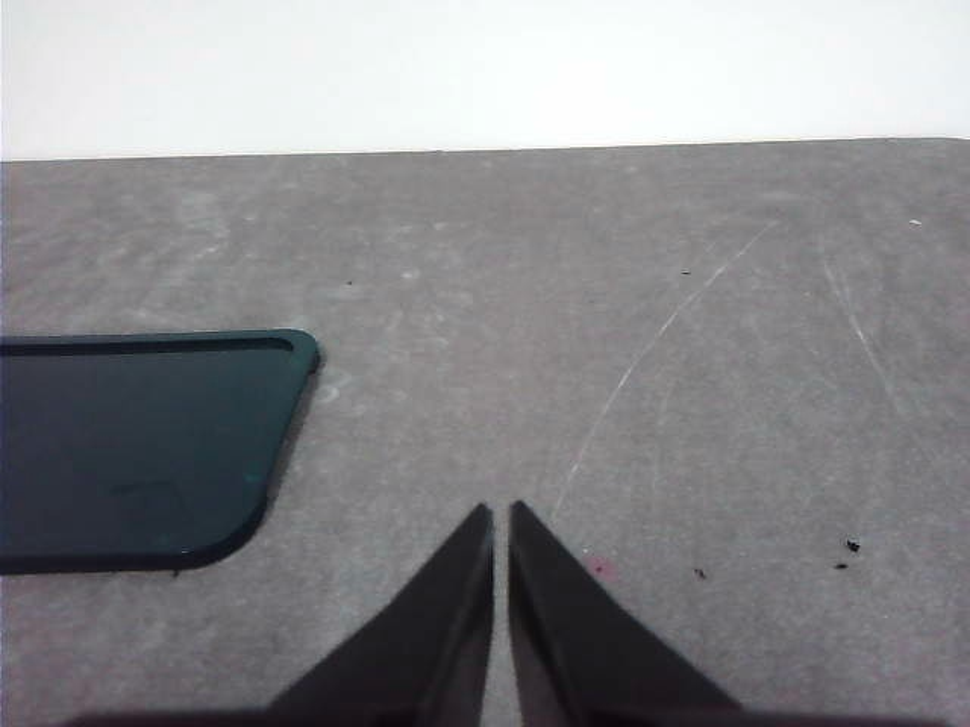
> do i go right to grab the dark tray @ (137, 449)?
no
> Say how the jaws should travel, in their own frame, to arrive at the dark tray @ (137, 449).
left 16.4 cm; down 7.8 cm; forward 17.2 cm
